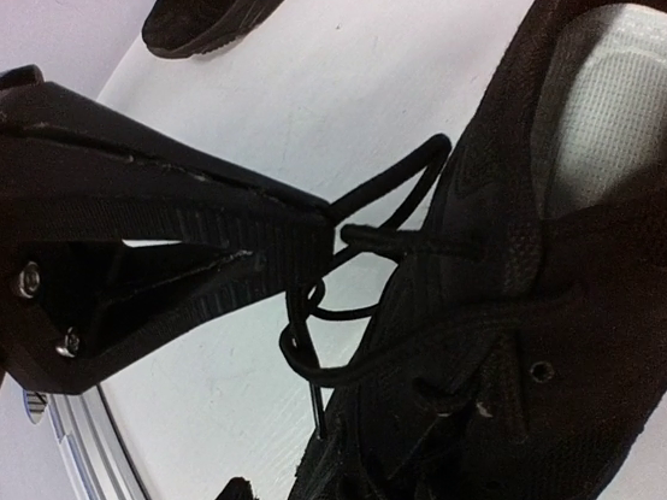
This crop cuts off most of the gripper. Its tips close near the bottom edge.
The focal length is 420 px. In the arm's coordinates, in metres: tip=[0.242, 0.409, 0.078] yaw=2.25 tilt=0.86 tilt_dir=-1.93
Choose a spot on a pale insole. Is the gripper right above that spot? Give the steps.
Pale insole: at (621, 121)
Where the gripper would land: (359, 485)
Error right in the image ≈ 0.084 m
Error up in the image ≈ 0.099 m
Image right, in the arm's axes = (cos(yaw), sin(yaw)) = (cos(2.25), sin(2.25)) = (-0.628, 0.778)
Image up, in the arm's axes = (-sin(yaw), cos(yaw)) = (-0.778, -0.628)
Move = error right * image right + error up * image up = 0.084 * (-0.628, 0.778) + 0.099 * (-0.778, -0.628) = (-0.130, 0.003) m
New position = tip + move = (0.242, 0.409) + (-0.130, 0.003) = (0.112, 0.412) m
Distance to move = sqrt((-0.130)^2 + 0.003^2) = 0.130 m
Lined up (within 0.02 m)? 0.130 >= 0.02, so no
